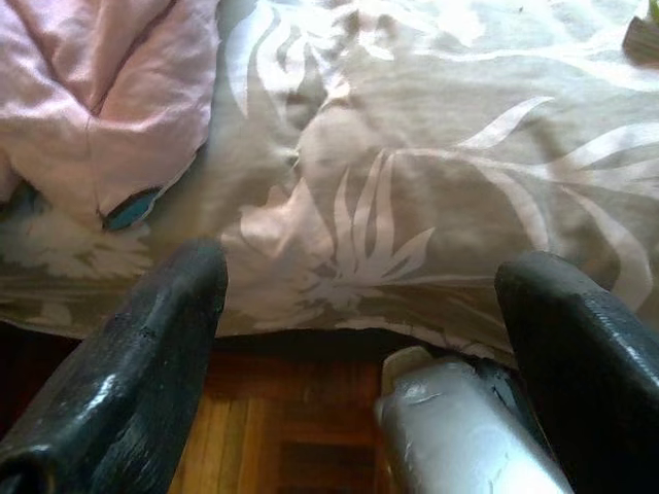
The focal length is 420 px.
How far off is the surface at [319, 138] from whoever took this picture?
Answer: ~0.238 metres
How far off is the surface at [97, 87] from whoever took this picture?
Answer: ~0.197 metres
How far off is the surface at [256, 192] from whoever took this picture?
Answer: ~0.238 metres
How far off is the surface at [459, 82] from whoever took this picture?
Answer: ~0.240 metres
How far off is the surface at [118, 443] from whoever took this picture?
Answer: ~0.054 metres
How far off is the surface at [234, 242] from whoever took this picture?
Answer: ~0.243 metres
